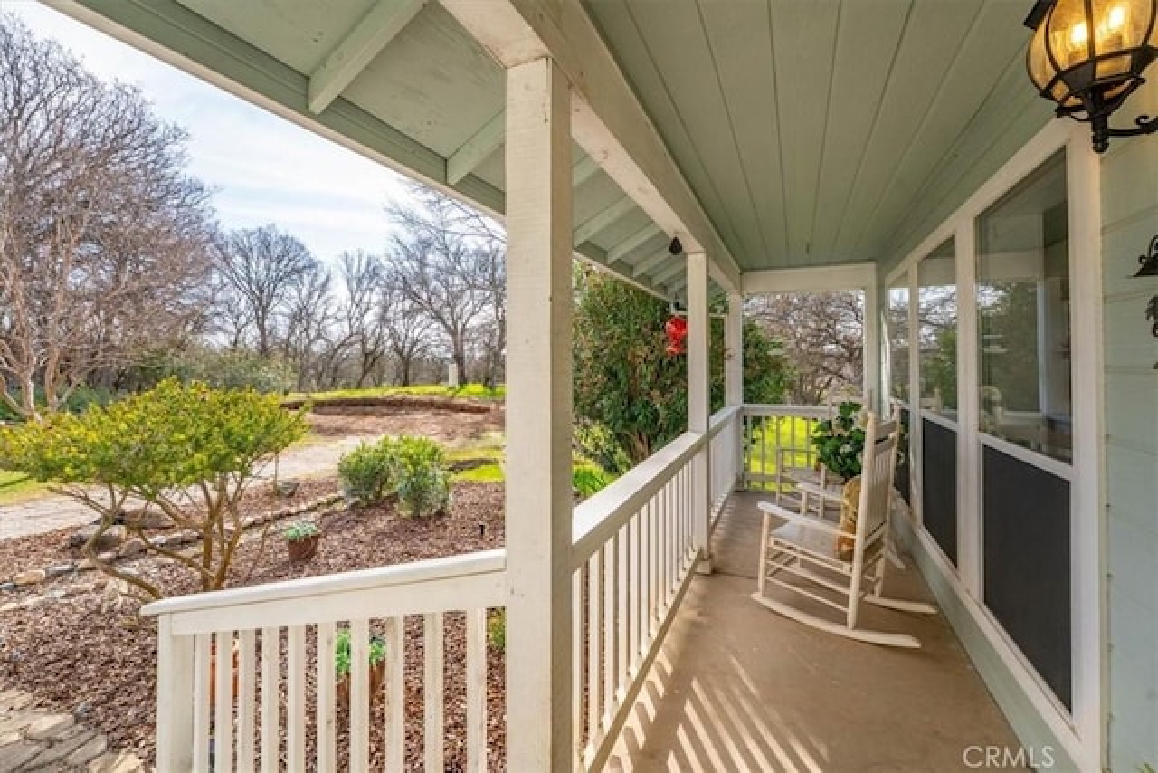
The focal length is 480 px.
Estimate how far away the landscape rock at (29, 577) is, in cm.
369.4
